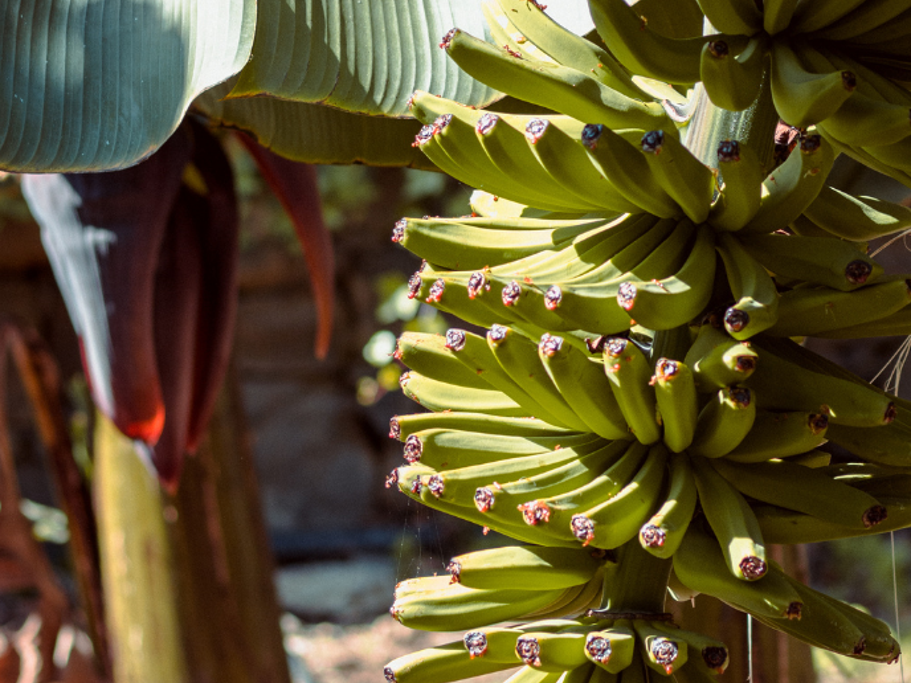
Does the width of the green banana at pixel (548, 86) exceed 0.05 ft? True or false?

True.

